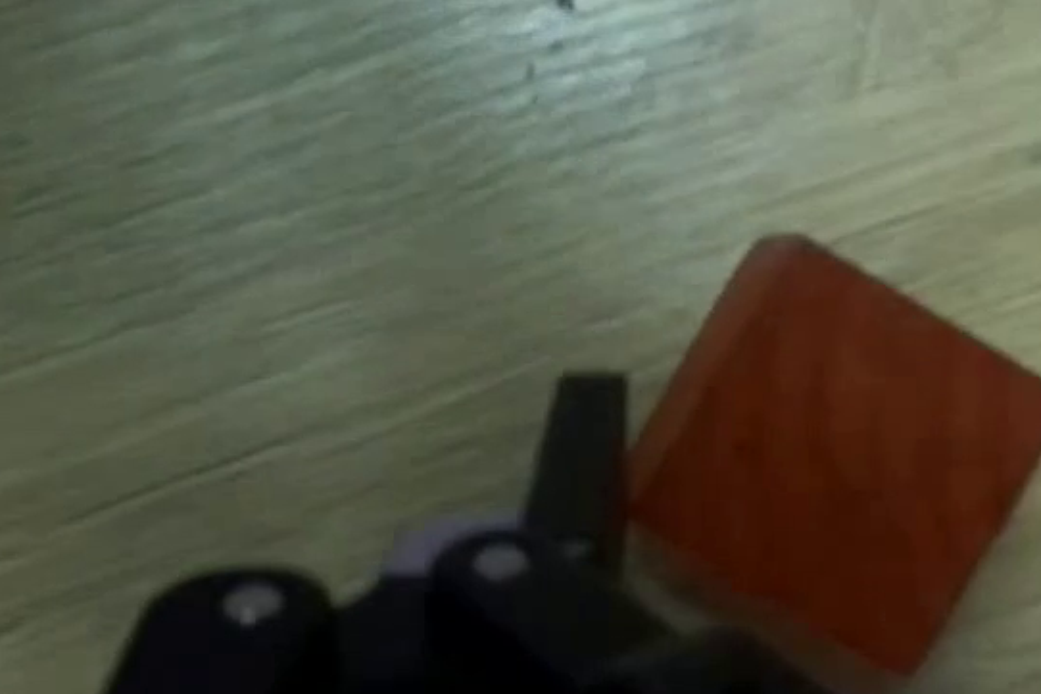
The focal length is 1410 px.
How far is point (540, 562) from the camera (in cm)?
11.6
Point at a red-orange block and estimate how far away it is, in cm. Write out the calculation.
Location: (842, 441)
Endpoints: (751, 601), (921, 307)
Size in the image = sqrt((921 - 751)**2 + (601 - 307)**2) = 340 px
Physical size ~ 4.1 cm
Distance = focal length * physical size / size in the image = 1410 * 4.1 / 340 = 17.0 cm
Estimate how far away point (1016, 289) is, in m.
0.208
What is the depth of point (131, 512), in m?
0.196
